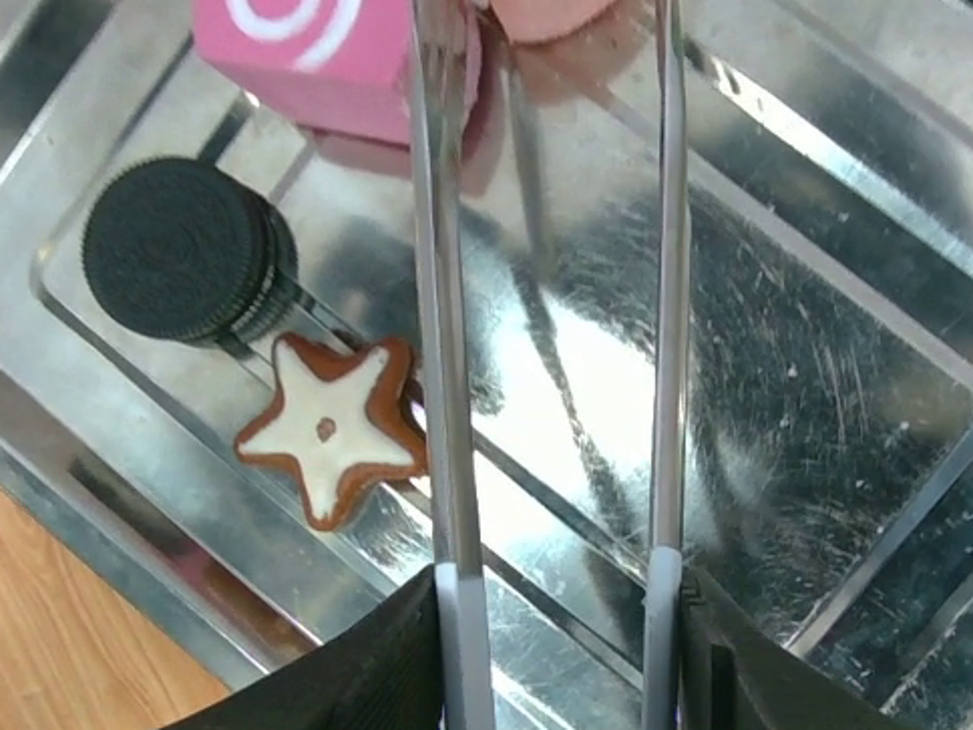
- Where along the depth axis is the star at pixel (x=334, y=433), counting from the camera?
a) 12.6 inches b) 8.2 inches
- b
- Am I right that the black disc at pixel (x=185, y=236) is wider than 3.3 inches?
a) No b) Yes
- a
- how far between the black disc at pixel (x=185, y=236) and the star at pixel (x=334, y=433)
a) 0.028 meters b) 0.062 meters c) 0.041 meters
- b
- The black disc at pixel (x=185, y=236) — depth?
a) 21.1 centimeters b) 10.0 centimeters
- a
